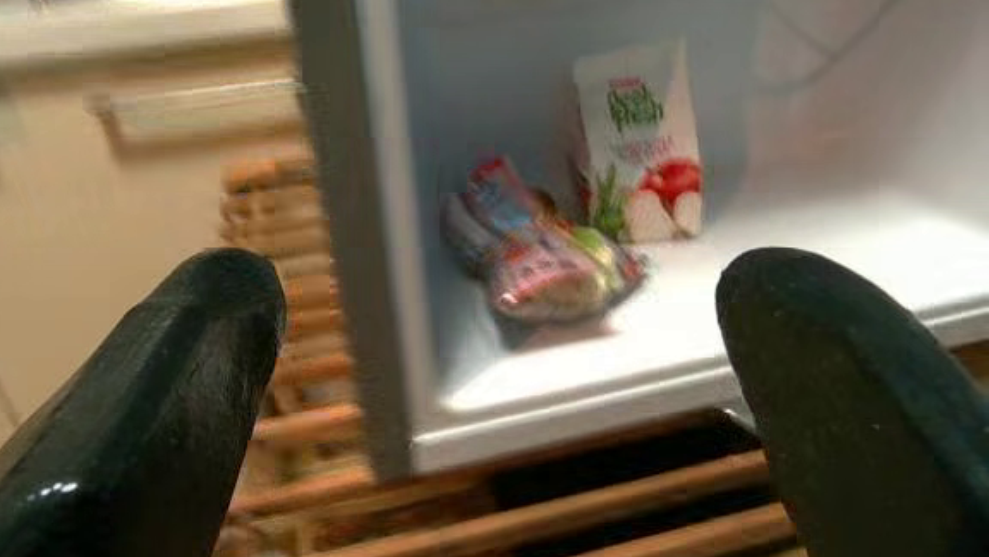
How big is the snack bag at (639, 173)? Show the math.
True size ≈ 11.5 cm
Opposite edges: (623, 51), (649, 242)
Size in pixels = √((649 − 623)² + (242 − 51)²) = 193 px
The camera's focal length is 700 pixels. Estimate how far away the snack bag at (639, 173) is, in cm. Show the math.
Distance from the camera = focal length × true size ÷ size in pixels = 700 × 11.5 ÷ 193 = 41.7 cm
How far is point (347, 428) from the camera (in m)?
0.353
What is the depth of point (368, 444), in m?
0.324
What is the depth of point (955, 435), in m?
0.060
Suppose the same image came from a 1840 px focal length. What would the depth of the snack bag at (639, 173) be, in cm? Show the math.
Distance from the camera = focal length × true size ÷ size in pixels = 1840 × 11.5 ÷ 193 = 109.6 cm
